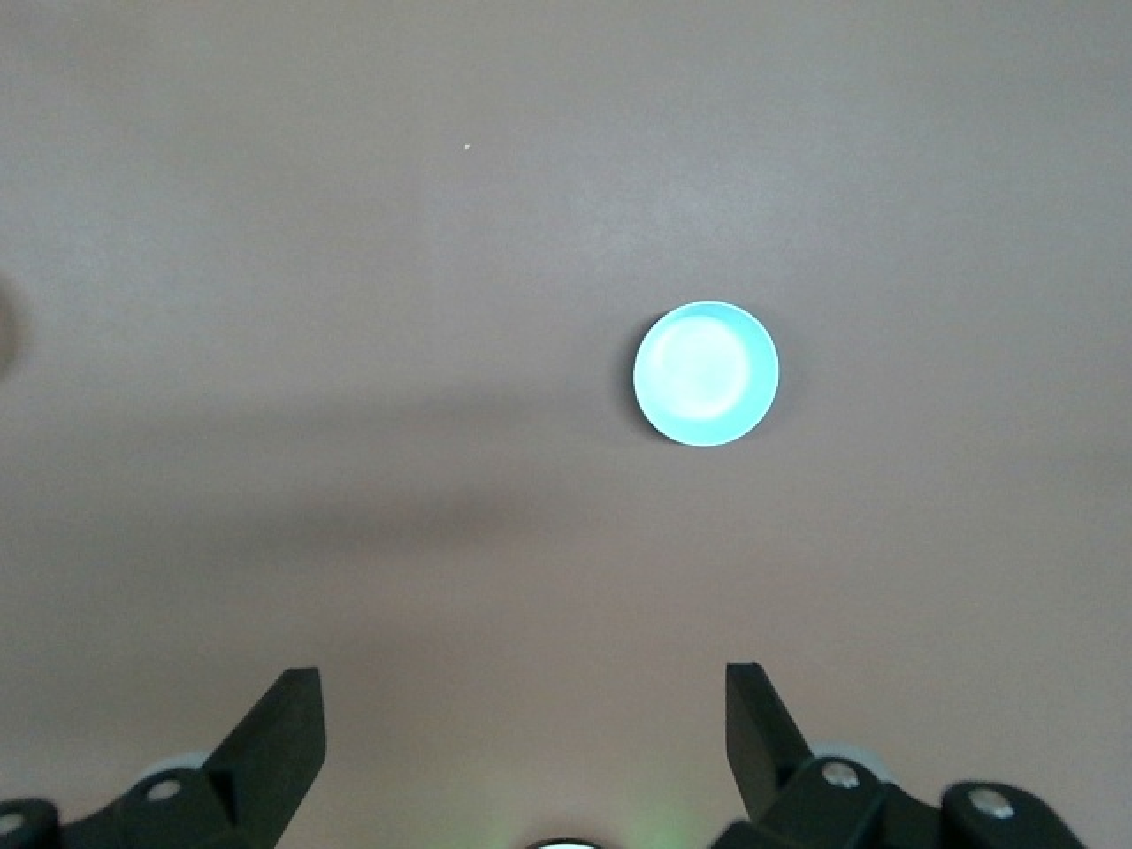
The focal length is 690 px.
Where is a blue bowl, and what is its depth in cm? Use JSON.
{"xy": [706, 372], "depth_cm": 59.8}
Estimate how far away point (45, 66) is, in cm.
55.0
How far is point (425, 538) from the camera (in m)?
0.629
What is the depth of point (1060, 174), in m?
0.571
